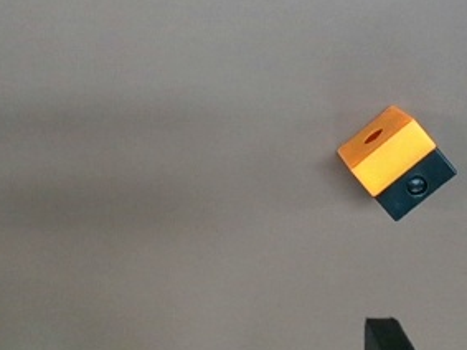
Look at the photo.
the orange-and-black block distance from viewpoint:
22 in
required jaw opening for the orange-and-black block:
3 in
